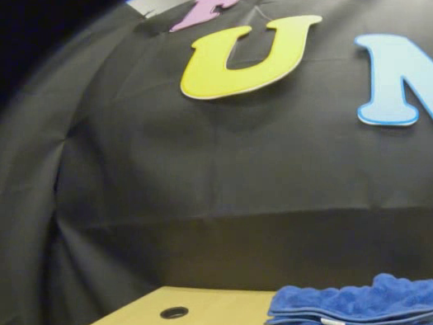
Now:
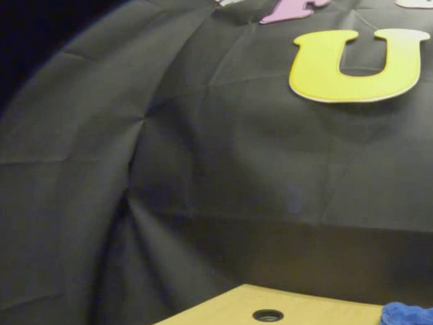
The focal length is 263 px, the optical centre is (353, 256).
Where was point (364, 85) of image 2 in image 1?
[246, 76]
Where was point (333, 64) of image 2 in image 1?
[222, 61]
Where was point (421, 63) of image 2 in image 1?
[306, 45]
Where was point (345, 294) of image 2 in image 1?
[252, 285]
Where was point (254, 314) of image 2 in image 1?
[162, 313]
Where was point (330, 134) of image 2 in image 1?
[216, 127]
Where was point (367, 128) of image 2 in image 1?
[250, 116]
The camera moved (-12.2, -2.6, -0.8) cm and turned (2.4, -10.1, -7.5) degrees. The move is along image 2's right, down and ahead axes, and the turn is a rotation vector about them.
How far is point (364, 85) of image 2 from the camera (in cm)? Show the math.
Match in image 1: (246, 76)
Lens distortion: too large to triangulate
Depth by eye: about 48.5 cm
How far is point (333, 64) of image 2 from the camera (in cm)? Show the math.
Match in image 1: (222, 61)
Lens distortion: too large to triangulate
Depth by eye: about 48.8 cm
